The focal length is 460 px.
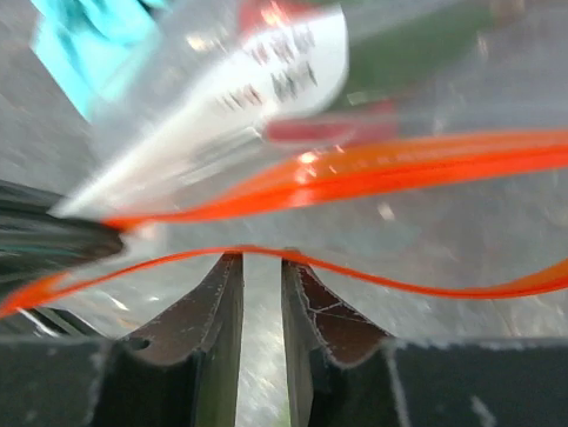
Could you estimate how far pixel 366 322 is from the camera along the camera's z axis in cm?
8.9

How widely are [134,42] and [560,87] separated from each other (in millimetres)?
267

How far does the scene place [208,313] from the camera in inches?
3.58

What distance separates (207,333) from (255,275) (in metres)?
0.195

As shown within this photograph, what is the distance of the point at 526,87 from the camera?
0.738ft

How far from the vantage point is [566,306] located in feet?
0.694

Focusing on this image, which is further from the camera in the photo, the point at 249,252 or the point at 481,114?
the point at 249,252

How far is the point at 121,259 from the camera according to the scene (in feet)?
0.491

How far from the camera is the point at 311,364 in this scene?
6.1 cm

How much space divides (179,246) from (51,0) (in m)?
0.211

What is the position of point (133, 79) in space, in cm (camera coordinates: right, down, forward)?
(-10.9, -9.7, 32.5)

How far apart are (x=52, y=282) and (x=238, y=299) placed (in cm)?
7.1

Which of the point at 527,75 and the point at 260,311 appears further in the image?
the point at 260,311

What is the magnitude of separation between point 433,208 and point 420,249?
0.072ft

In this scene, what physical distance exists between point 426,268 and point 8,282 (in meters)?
0.186

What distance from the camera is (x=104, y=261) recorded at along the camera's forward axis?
0.144m

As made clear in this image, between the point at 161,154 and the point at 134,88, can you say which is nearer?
the point at 161,154

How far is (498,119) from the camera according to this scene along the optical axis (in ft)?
0.749

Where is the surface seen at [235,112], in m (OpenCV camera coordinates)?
(-0.013, -0.027, 0.120)

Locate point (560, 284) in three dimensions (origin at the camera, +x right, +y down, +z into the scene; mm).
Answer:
(126, 32, 213)

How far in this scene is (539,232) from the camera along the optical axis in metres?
0.218

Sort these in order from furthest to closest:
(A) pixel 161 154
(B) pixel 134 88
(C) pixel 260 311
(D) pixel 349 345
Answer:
1. (B) pixel 134 88
2. (C) pixel 260 311
3. (A) pixel 161 154
4. (D) pixel 349 345

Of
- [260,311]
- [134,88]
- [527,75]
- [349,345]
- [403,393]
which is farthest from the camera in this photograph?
[134,88]
